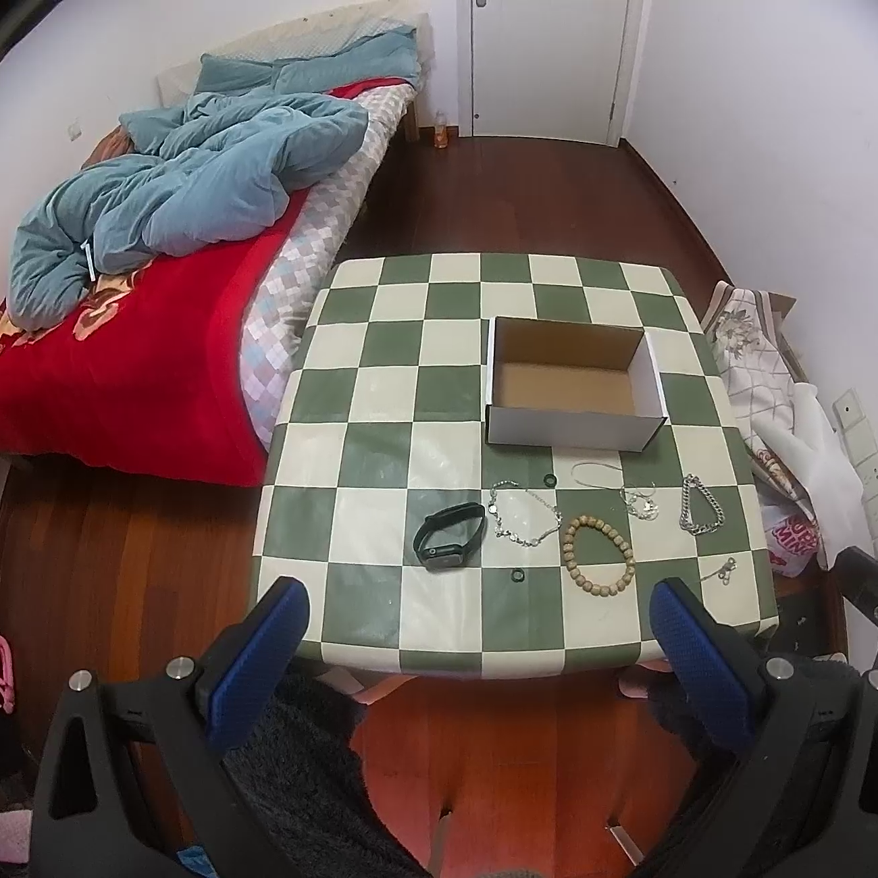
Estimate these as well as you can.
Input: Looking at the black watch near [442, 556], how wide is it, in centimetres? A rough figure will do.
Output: 7 centimetres
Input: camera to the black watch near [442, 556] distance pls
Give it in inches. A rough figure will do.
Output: 14 inches
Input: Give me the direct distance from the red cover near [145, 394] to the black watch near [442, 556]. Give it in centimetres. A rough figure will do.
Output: 56 centimetres
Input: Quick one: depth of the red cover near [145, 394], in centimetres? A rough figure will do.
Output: 51 centimetres
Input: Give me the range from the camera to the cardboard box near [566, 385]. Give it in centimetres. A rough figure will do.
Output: 48 centimetres
